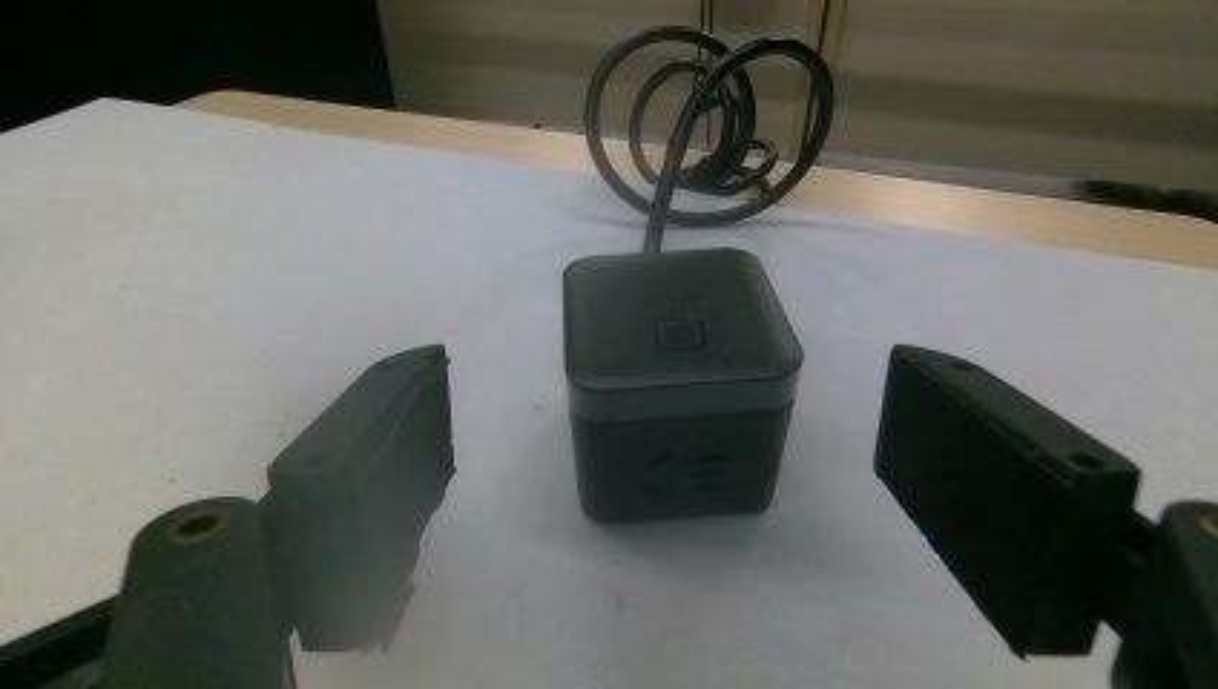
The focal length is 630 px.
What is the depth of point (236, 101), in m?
0.558
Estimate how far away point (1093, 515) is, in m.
0.063
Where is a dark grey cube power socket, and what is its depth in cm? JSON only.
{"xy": [682, 345], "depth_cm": 15.7}
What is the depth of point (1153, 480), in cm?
18.9
